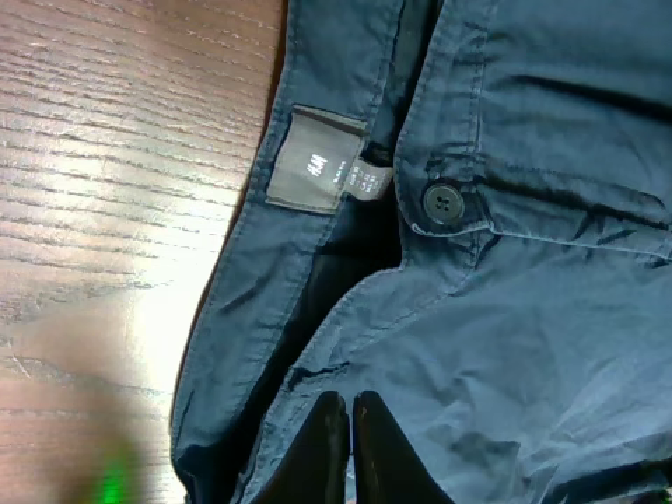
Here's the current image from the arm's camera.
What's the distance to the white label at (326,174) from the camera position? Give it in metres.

0.184 metres

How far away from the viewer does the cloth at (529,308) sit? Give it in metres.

0.259 metres

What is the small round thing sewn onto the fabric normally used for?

Fastening clothing

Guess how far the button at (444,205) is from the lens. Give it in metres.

0.178 metres

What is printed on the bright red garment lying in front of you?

The garment in front of me is dark blue, not bright red, and the only printing I can see is on its labels.

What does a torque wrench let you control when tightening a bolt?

The tightening torque

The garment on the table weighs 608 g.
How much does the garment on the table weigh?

The garment weighs 608 g.

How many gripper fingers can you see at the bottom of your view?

Two

